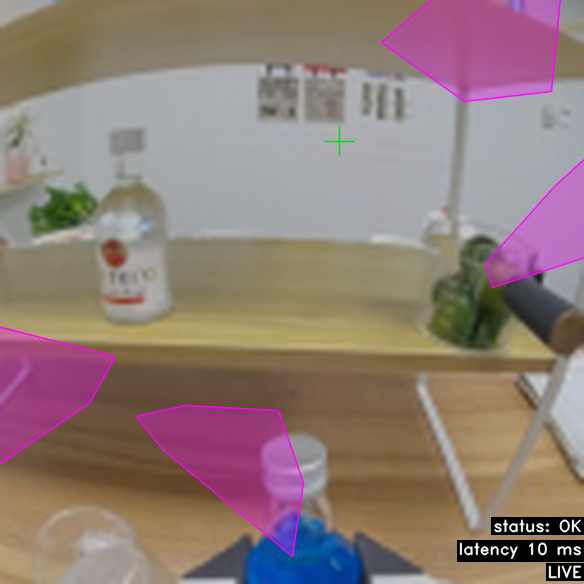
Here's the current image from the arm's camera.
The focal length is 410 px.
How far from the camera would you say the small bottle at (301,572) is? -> 8 cm.
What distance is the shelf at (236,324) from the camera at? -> 20 cm.
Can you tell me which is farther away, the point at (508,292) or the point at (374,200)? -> The point at (374,200).
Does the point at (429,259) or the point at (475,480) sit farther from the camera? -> The point at (475,480).
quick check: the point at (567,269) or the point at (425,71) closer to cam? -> The point at (425,71).
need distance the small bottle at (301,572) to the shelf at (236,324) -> 13 cm.
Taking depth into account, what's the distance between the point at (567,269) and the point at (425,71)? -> 245 cm.
